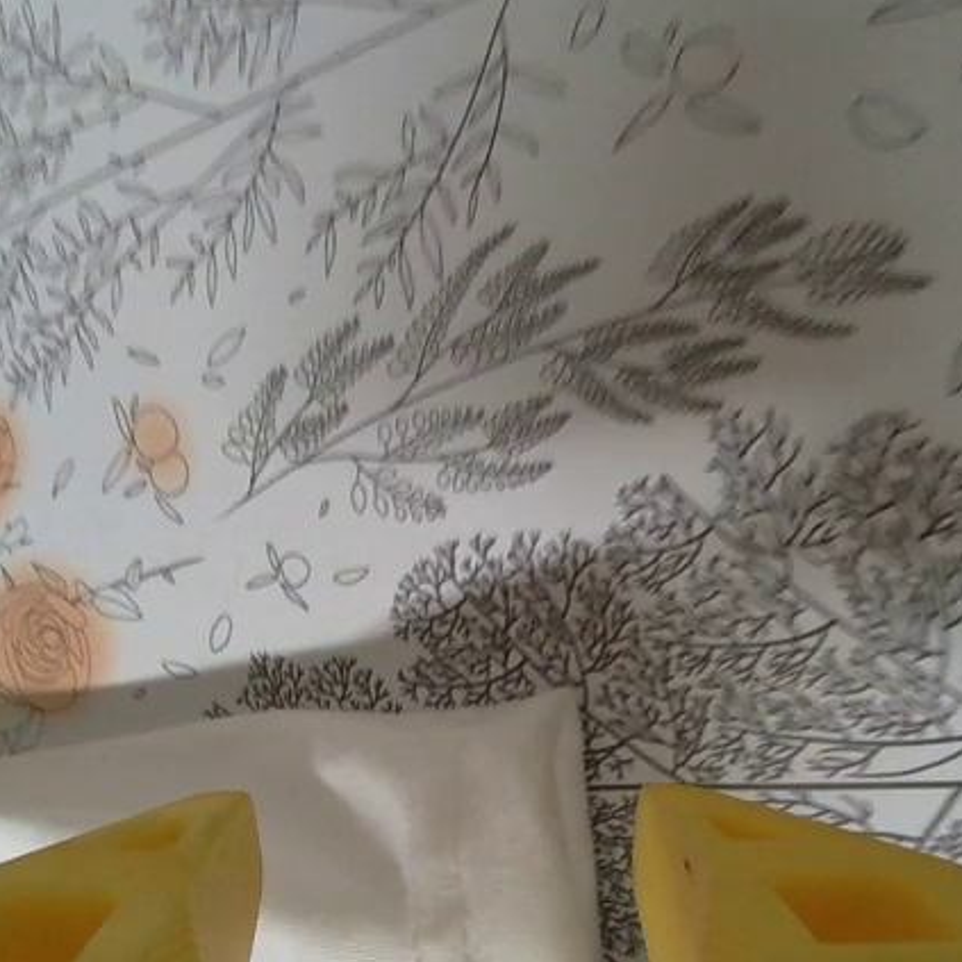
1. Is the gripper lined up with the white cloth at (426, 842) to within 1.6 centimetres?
no
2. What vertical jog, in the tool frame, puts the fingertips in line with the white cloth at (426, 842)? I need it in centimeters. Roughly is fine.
down by 3 centimetres
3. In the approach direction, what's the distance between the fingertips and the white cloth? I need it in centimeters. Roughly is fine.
3 centimetres
